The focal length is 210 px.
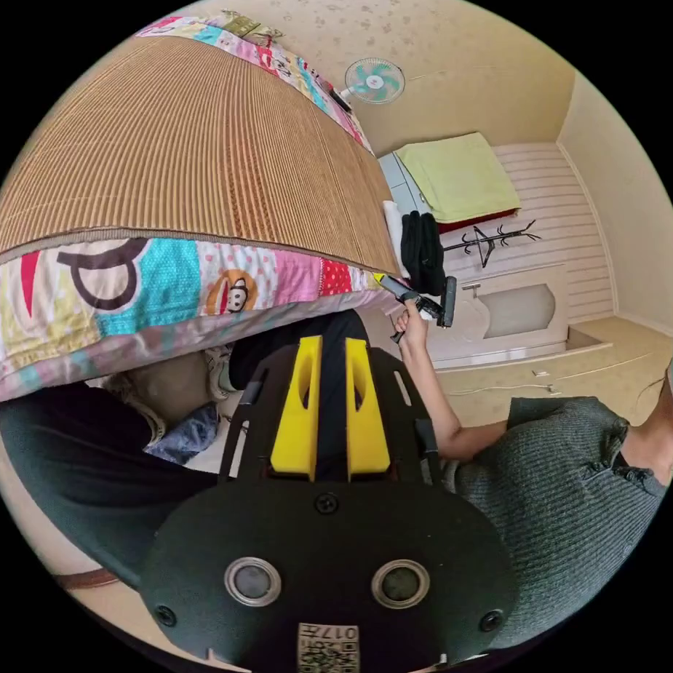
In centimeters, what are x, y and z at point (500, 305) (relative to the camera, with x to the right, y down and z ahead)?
(154.9, -30.9, 157.1)

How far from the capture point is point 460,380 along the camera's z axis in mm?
1132

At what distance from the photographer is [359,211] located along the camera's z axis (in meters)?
0.548

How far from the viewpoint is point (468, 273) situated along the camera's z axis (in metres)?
1.664

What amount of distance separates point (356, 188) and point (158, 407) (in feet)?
3.259

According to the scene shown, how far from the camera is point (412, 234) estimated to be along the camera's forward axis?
74.9 centimetres

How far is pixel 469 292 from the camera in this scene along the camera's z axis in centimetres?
167.5

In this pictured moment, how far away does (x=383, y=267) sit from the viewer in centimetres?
62.4

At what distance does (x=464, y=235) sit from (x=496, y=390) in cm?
144.1

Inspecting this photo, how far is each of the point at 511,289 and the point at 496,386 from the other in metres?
1.181

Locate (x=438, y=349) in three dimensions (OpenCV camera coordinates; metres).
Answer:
(1.035, 0.127, 1.945)

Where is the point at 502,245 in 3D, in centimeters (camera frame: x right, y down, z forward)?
(152.9, -85.5, 143.3)

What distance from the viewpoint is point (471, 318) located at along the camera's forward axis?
1.726m

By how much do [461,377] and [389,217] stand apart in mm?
1023

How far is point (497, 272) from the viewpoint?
151.9cm

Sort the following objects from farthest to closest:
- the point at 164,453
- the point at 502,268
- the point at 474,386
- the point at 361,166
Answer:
the point at 502,268 > the point at 474,386 > the point at 361,166 > the point at 164,453

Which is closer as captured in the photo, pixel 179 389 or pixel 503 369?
pixel 179 389

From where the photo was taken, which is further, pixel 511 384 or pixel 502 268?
pixel 502 268

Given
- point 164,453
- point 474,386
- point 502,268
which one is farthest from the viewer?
point 502,268

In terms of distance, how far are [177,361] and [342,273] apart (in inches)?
25.61

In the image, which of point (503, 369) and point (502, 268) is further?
point (502, 268)

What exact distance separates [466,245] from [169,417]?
2345mm

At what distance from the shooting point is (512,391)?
82.6 cm
